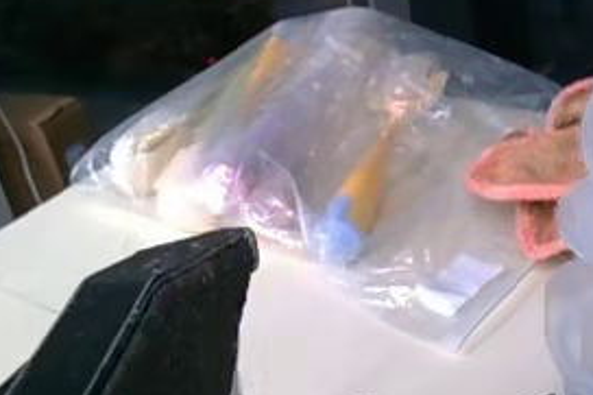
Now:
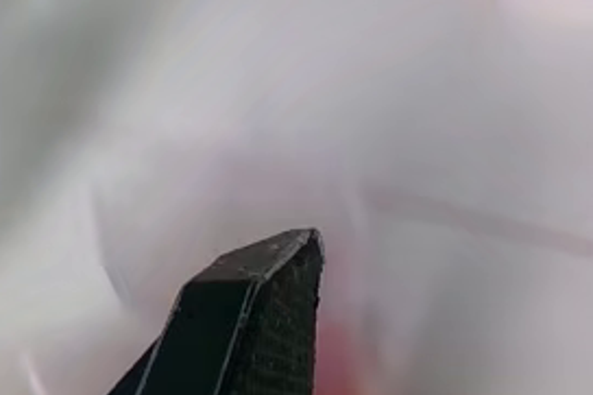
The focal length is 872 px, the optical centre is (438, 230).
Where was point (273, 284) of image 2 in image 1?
on the gripper
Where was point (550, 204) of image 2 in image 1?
out of view
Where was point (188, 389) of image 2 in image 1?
on the gripper
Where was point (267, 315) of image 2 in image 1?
on the gripper
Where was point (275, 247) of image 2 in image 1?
on the gripper
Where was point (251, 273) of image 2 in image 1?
on the gripper
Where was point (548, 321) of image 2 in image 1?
out of view
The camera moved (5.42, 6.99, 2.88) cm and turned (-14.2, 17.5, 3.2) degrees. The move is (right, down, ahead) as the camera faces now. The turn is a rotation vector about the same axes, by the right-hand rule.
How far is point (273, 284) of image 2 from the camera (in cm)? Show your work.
In image 1: it moves with the camera, so can't triangulate
Depth by eye: about 8.0 cm
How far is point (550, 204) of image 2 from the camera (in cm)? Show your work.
In image 1: out of view, so can't triangulate
Depth by eye: about 38.0 cm
